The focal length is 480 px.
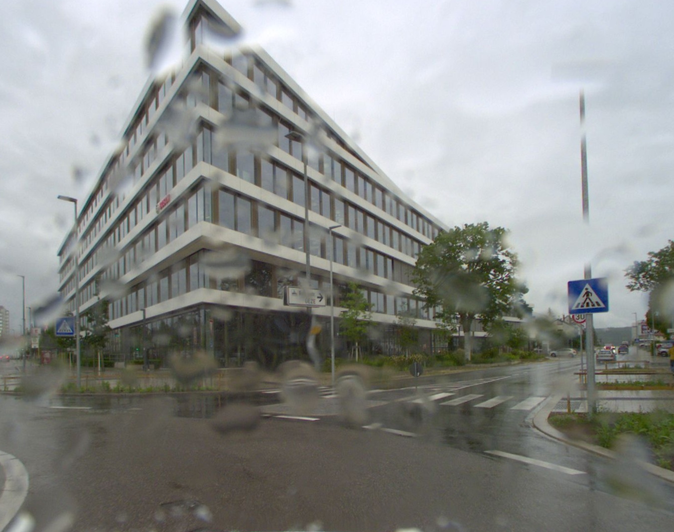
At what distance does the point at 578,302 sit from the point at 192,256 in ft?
110

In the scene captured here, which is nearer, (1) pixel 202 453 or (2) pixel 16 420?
(1) pixel 202 453

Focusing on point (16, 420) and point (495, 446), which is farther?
point (16, 420)

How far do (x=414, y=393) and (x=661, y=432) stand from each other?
9.84m

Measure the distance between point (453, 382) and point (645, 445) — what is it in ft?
53.6

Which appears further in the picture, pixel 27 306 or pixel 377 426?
pixel 27 306

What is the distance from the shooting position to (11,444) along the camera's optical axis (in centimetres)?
714

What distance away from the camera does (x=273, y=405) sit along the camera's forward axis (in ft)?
46.0

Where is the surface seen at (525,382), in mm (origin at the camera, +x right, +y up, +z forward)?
(4218, -2671, 11448)

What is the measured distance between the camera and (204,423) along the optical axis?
32.5 feet

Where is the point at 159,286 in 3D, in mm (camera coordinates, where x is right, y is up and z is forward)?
(-17478, -1877, 45723)

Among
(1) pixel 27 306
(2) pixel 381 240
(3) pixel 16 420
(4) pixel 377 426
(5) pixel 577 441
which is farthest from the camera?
(1) pixel 27 306

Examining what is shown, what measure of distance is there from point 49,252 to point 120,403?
689cm

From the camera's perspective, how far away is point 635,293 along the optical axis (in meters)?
11.0

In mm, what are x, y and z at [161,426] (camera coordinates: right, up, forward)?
(-3744, -3317, 9485)

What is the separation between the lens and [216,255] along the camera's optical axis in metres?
38.5

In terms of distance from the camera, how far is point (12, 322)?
698 inches

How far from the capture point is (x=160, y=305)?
43865mm

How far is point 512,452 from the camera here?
733 centimetres

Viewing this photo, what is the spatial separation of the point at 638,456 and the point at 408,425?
387cm

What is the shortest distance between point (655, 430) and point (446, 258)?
40074 mm

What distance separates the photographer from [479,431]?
9.42 metres

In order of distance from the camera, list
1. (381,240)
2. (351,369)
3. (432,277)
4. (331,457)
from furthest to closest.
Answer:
1. (432,277)
2. (351,369)
3. (381,240)
4. (331,457)
